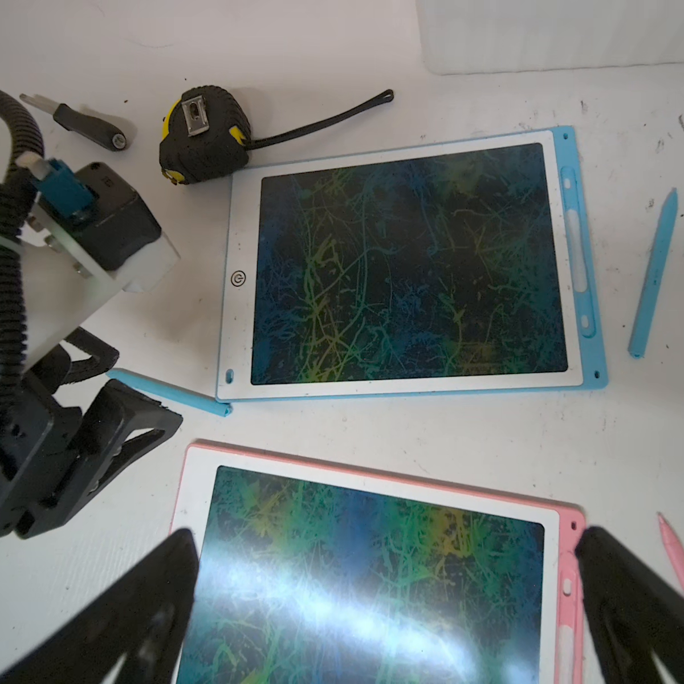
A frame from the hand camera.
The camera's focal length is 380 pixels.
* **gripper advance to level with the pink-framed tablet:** 9.8 cm
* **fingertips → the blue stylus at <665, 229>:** 29.3 cm
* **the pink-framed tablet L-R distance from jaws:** left 0.7 cm
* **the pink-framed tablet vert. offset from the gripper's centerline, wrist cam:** down 15.4 cm
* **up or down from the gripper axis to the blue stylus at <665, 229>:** up
